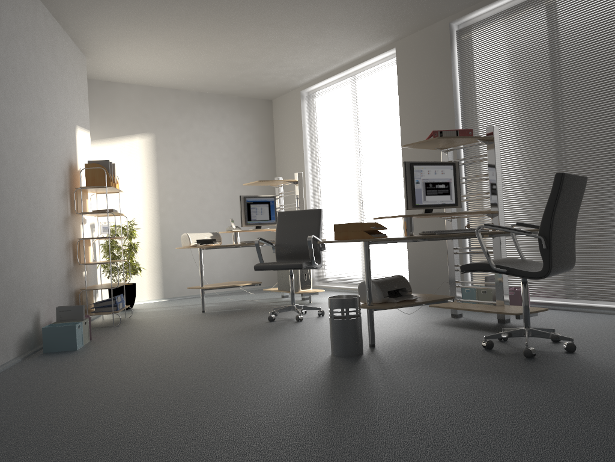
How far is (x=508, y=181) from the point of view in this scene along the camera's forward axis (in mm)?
5162

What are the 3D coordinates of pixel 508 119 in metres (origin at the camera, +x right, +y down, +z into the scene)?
(1.94, -1.07, 5.13)

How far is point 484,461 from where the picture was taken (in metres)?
1.75

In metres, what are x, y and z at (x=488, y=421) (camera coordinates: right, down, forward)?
(0.72, 0.75, 2.11)

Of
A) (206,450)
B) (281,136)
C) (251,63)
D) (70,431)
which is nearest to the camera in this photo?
(206,450)

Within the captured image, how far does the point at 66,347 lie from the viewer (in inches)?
161

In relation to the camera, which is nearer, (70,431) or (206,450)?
(206,450)

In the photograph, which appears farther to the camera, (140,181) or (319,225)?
(140,181)

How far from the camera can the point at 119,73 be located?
6800 millimetres

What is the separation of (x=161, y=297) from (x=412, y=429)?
231 inches

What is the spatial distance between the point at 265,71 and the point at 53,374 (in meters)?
4.90

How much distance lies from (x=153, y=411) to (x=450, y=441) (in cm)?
135

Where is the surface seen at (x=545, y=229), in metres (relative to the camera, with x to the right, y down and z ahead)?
(1.35, -0.01, 3.01)

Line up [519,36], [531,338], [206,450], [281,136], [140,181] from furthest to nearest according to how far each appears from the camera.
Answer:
1. [281,136]
2. [140,181]
3. [519,36]
4. [531,338]
5. [206,450]

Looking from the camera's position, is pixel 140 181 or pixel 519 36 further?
pixel 140 181

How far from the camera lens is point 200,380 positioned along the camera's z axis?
298 cm

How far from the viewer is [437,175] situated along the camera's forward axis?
422 centimetres

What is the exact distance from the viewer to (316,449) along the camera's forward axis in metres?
1.93

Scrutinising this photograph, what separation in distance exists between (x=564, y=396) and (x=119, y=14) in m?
4.90

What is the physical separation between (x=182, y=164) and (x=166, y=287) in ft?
5.80

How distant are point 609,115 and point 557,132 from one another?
455 millimetres

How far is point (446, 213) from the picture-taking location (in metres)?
3.98

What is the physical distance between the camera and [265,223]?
6.50m
